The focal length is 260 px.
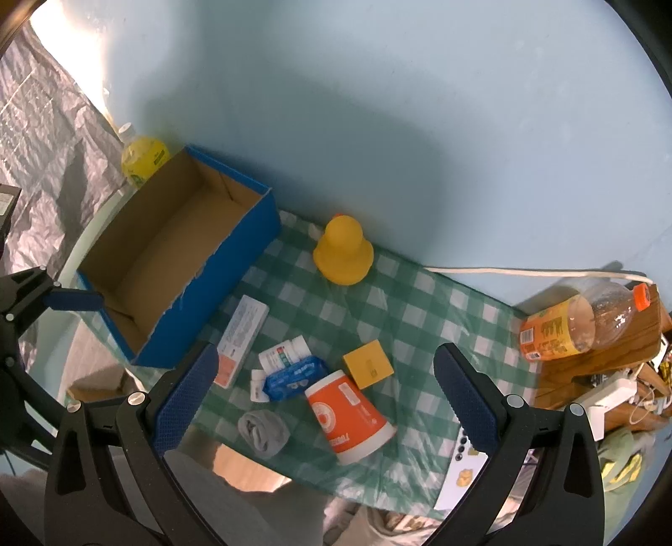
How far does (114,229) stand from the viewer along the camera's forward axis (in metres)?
0.319

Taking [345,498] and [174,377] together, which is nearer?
[174,377]

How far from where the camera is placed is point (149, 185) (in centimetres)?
34.1

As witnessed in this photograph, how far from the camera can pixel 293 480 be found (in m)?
0.277

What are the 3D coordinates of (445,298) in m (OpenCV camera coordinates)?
(0.189, 0.027, 0.385)

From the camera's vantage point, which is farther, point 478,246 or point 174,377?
point 478,246

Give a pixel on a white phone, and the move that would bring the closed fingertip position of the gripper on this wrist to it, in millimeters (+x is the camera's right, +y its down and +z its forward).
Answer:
[460, 475], offset (201, 259, 142)

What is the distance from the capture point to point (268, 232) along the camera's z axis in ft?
1.260

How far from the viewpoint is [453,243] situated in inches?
12.00

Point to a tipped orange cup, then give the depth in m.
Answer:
(351, 414), 0.262 m

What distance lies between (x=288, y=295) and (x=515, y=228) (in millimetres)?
322

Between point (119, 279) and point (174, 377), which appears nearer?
point (174, 377)

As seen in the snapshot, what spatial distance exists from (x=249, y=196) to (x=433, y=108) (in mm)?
301

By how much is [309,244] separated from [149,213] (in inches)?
11.92

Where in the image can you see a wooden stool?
(609, 357)

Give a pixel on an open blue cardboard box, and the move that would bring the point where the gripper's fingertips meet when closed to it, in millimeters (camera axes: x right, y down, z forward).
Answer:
[216,300], offset (-166, -10, 226)

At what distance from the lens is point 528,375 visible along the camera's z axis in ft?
1.085

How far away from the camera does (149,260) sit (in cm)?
39.4

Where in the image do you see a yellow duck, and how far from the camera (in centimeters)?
[345,252], 34.6 centimeters

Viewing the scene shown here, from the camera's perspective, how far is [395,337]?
1.183ft

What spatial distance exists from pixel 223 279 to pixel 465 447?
0.442 meters

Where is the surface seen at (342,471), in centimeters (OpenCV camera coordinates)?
(1.9, 26.1, 28.4)
